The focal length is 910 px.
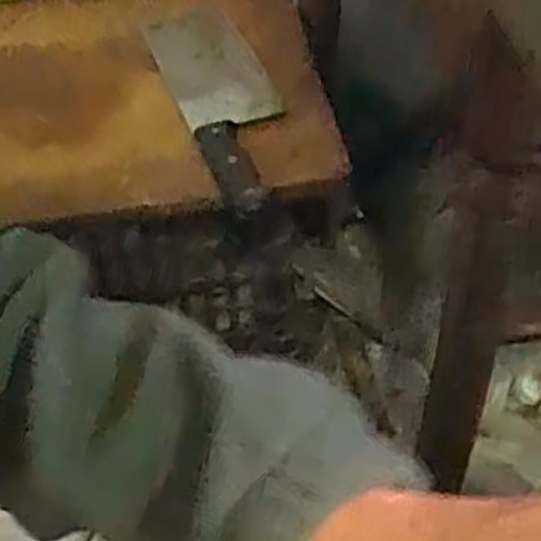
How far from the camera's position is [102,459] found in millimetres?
306

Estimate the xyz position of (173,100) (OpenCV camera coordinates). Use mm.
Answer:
(-79, -137, 749)

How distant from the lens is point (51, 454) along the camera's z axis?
0.32 meters

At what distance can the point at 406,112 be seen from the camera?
0.97m

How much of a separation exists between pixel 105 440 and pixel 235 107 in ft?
1.51

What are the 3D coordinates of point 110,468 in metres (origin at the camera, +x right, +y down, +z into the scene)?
(-0.054, 0.067, 0.303)

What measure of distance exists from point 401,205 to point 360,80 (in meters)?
0.14

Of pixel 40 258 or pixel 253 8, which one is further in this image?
pixel 253 8

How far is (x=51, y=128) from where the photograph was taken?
76.4 cm

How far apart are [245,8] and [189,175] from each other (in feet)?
0.78

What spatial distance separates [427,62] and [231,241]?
0.29 m

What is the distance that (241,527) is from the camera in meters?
0.27

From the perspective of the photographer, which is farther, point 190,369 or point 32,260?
point 32,260

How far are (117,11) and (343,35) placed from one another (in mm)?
232

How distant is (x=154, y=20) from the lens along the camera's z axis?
2.741ft

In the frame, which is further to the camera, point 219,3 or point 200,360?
point 219,3

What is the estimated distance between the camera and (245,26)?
82.2 cm

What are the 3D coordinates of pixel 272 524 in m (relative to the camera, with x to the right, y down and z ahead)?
(0.001, 0.076, 0.269)

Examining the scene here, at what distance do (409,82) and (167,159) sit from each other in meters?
0.34

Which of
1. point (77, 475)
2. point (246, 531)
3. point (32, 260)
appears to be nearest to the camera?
point (246, 531)

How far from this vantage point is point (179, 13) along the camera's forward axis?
0.83 metres

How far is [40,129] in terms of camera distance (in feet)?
2.52

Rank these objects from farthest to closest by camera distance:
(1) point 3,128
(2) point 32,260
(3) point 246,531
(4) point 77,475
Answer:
1. (1) point 3,128
2. (2) point 32,260
3. (4) point 77,475
4. (3) point 246,531
